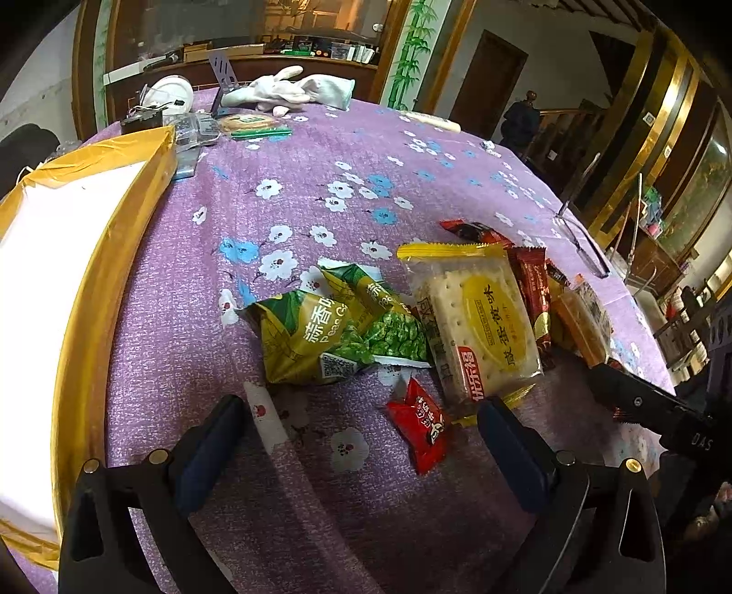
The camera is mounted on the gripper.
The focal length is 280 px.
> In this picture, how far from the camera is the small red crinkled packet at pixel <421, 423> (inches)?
4.3 inches
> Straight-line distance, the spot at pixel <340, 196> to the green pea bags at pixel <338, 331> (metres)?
0.160 metres
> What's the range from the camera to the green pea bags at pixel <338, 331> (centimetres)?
10.5 centimetres
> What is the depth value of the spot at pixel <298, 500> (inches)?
3.5 inches
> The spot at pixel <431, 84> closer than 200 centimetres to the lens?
yes
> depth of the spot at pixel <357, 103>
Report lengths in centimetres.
45.4 centimetres
